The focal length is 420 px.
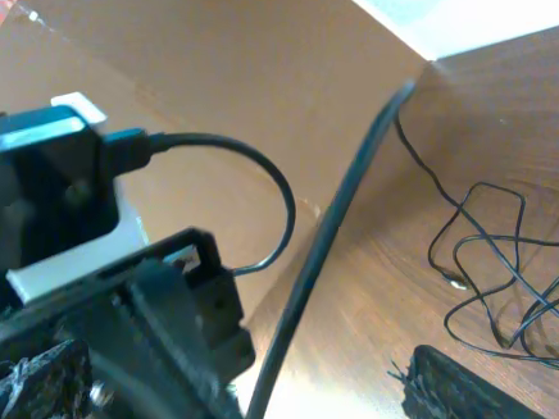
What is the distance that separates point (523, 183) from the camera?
493mm

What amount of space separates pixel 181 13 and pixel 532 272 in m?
0.750

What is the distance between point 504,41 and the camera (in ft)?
2.343

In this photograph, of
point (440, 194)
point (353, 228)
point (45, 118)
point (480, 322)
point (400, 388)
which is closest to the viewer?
point (45, 118)

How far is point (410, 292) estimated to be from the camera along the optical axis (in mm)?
550

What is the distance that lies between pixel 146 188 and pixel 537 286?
71.9 centimetres

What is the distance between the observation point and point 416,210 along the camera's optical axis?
0.651 meters

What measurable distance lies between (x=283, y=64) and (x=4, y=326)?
0.824 metres

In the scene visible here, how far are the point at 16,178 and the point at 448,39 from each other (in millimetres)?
860

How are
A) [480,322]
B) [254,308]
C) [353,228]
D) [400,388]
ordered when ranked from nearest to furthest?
[480,322], [400,388], [353,228], [254,308]

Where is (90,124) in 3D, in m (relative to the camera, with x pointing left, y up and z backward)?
(0.059, 0.026, -0.126)

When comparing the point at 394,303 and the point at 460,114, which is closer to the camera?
the point at 394,303

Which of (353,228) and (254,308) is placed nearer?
(353,228)

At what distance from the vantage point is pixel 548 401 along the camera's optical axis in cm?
33.6

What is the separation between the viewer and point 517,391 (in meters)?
0.360

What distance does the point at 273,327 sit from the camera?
83.0cm

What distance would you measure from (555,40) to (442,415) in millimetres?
679

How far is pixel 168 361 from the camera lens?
124 millimetres

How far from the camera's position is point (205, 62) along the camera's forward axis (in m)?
0.847

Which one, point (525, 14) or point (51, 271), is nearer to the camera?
point (51, 271)

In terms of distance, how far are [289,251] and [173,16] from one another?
1.823 ft

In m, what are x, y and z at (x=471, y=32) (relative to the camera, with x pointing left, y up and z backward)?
(-0.337, 0.312, -0.753)

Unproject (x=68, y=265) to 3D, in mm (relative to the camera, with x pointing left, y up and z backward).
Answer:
(79, -21, -150)
